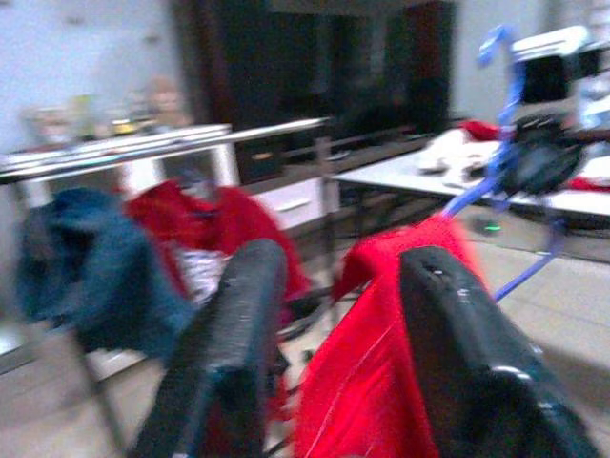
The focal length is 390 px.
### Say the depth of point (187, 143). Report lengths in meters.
0.841 meters

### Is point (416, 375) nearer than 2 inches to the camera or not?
no

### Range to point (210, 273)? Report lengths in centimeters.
90.0 centimeters

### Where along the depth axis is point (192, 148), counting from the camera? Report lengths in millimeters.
869 millimeters

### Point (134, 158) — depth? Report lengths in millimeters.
800 millimeters

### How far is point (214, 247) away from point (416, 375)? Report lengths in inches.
33.3 inches

